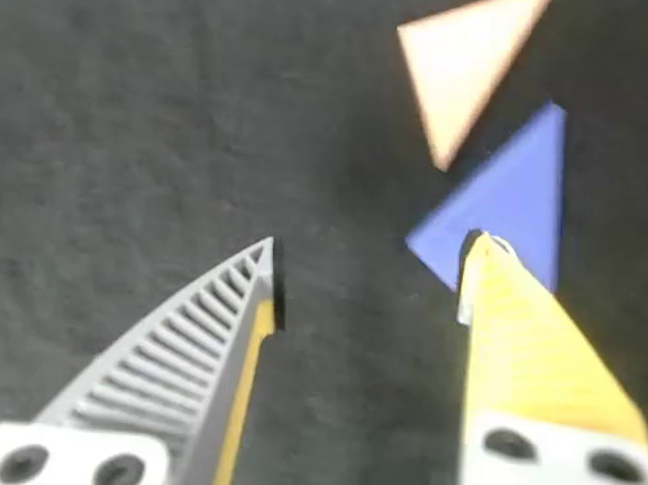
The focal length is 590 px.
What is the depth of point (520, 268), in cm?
11.4
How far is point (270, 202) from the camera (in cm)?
14.8
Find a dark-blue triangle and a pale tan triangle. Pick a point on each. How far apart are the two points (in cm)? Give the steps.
Dark-blue triangle: at (506, 194), depth ≈ 13.9 cm
Pale tan triangle: at (467, 58), depth ≈ 13.6 cm
Offset across the image ≈ 3.3 cm
Depth offset = 13.9 − 13.6 = 0.3 cm
Distance = √(offset across the image² + depth offset²) = √(3.3² + 0.3²) = 3.3 cm
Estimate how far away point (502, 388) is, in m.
0.085
